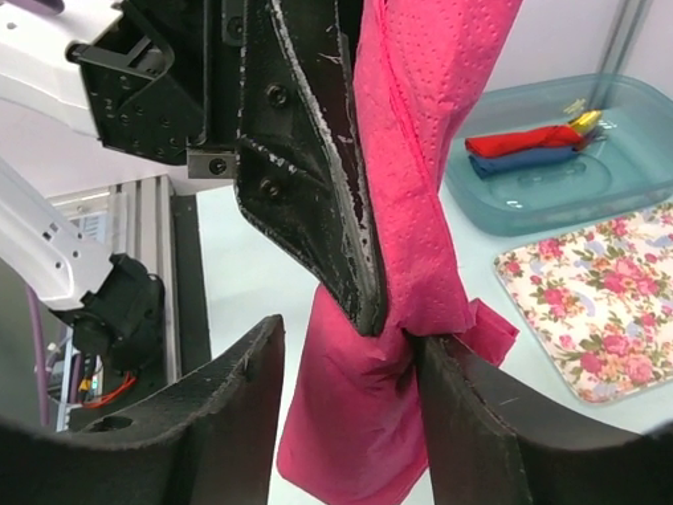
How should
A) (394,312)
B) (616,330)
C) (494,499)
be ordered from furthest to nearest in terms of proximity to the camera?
(616,330) → (394,312) → (494,499)

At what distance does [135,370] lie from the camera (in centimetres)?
58.0

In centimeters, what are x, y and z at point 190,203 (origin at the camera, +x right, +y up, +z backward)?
(-21.6, 7.2, -77.6)

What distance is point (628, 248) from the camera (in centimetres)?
65.4

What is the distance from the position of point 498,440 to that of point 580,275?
636mm

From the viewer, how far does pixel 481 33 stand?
0.329 feet

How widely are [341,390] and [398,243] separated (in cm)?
4.5

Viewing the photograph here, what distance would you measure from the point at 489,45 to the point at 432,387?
0.072 meters

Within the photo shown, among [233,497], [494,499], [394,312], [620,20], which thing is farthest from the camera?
[620,20]

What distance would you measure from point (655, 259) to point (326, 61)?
652 millimetres

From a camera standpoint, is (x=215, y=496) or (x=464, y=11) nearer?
(x=215, y=496)

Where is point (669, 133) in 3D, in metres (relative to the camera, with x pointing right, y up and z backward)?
(0.477, 0.171, -0.725)

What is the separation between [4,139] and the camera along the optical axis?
2.350 feet

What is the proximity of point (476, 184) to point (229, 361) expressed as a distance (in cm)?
69.2

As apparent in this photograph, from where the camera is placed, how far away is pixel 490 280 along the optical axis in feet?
2.105

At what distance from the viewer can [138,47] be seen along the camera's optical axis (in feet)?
0.864

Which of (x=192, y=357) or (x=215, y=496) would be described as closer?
(x=215, y=496)

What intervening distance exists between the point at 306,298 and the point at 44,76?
41.5 cm

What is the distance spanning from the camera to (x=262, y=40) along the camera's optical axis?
5.66 inches

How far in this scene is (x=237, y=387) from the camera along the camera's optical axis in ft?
0.306

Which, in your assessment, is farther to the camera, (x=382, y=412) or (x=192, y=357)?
(x=192, y=357)

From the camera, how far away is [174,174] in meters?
0.814

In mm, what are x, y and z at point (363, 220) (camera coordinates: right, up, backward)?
(6, 7, -120)
